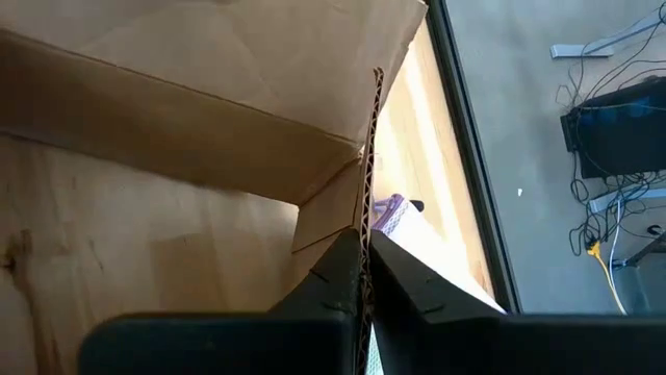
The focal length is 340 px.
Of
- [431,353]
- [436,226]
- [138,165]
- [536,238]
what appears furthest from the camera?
[536,238]

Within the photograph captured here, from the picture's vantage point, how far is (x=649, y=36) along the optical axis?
2.22 metres

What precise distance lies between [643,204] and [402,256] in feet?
10.24

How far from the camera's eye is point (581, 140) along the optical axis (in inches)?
86.16

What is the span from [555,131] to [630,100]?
392 mm

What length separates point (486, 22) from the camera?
6.749ft

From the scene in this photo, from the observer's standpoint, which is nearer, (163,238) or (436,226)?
(163,238)

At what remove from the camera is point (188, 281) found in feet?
0.90

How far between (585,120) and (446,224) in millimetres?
2342

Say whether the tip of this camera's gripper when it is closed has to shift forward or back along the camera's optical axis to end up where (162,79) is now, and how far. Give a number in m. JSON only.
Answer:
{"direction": "forward", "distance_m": 0.052}

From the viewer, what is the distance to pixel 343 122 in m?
0.17

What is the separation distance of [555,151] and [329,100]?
95.95 inches

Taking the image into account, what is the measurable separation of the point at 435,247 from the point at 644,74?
2.76m

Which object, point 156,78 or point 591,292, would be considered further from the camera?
point 591,292

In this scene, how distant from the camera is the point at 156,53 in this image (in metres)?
0.16

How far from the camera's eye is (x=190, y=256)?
0.28 metres

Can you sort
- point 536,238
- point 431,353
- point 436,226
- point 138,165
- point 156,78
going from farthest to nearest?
point 536,238, point 436,226, point 138,165, point 156,78, point 431,353

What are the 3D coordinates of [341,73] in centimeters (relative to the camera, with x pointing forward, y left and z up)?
(16.7, -0.5, 5.5)

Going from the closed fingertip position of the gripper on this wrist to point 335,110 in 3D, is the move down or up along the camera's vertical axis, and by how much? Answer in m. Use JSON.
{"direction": "up", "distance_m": 0.056}

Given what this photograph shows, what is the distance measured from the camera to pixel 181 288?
272 mm

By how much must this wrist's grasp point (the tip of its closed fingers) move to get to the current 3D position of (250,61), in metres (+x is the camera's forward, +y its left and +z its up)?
(0.054, 0.050, 0.078)

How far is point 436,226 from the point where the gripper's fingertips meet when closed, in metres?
0.31

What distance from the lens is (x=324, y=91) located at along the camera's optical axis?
0.552 feet

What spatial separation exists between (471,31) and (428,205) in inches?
78.21

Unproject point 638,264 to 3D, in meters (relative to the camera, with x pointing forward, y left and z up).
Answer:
(2.217, -2.018, -0.512)

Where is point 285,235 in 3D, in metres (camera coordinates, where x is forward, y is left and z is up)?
(0.314, 0.043, -0.046)

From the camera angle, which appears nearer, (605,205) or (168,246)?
(168,246)
